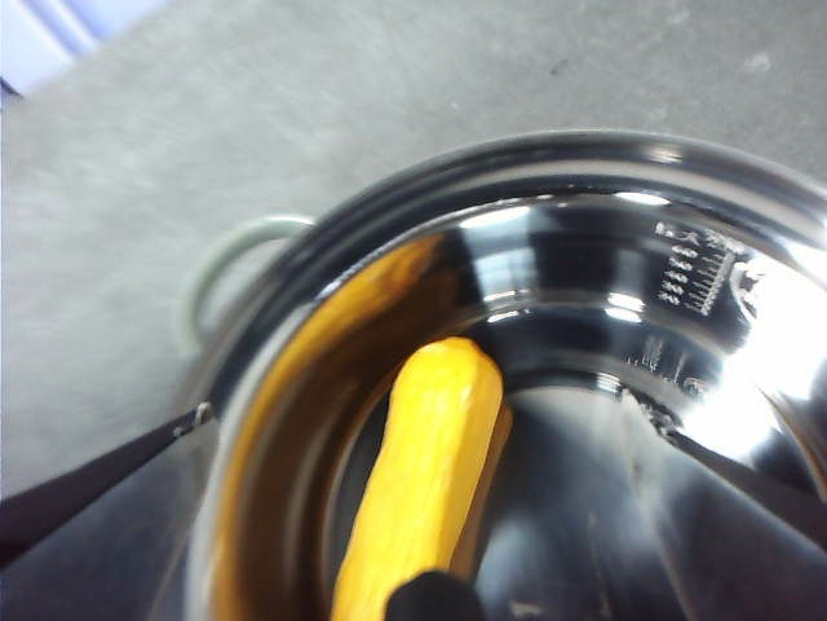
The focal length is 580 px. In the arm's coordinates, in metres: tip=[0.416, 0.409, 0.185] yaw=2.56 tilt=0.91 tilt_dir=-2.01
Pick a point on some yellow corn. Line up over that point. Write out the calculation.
Yellow corn: pixel (433, 467)
Going straight down, the gripper lands at: (465, 506)
Offset right in the picture ≈ -0.010 m
Offset up in the picture ≈ 0.011 m
Picture right, in the arm's axes = (cos(yaw), sin(yaw)) = (cos(2.56), sin(2.56)) = (-0.836, 0.549)
Picture up, in the arm's axes = (-sin(yaw), cos(yaw)) = (-0.549, -0.836)
Move = offset right × picture right + offset up × picture up = -0.010 × (-0.836, 0.549) + 0.011 × (-0.549, -0.836) = (0.002, -0.015) m
Target = tip + move = (0.416, 0.409) + (0.002, -0.015) = (0.418, 0.394) m
Length of the move = √(0.002² + (-0.015)²) = 0.015 m
Lined up already (within 0.02 m)? 0.015 < 0.02, so yes
